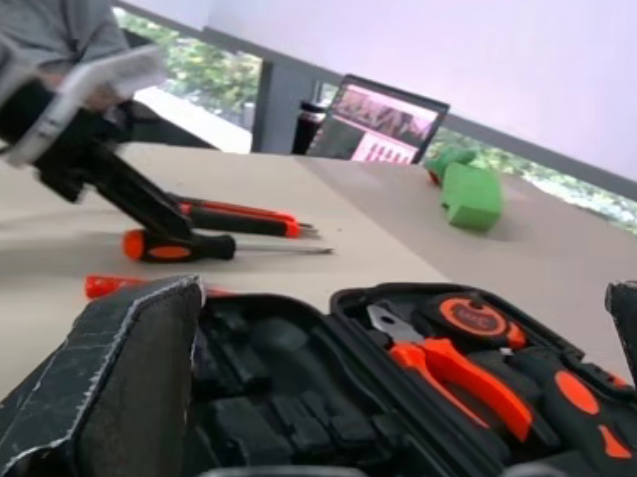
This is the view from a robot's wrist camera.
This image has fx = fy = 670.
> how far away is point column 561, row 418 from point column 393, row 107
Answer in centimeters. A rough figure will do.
about 88 centimeters
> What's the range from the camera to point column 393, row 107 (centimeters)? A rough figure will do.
about 115 centimeters
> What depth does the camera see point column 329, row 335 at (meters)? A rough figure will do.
about 0.38 meters
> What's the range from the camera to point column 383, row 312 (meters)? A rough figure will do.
about 0.42 meters
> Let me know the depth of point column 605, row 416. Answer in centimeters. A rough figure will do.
about 35 centimeters
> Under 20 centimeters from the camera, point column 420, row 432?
no
